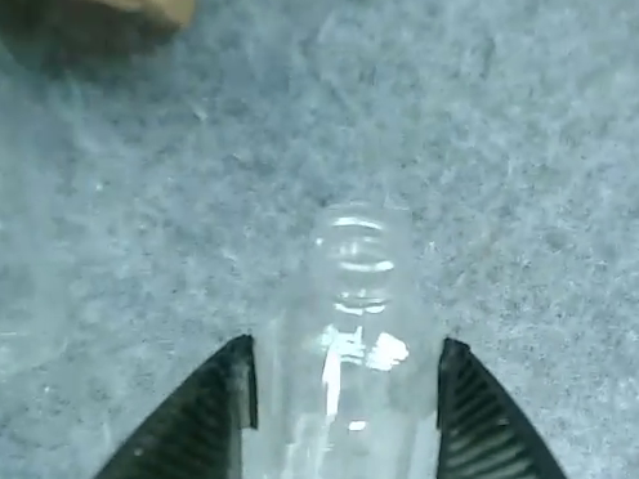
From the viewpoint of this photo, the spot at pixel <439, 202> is 19.3 cm away.
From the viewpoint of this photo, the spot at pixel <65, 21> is 18.0 cm away.
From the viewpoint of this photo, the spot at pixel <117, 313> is 19.8 cm away.
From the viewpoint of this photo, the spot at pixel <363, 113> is 18.7 cm away.
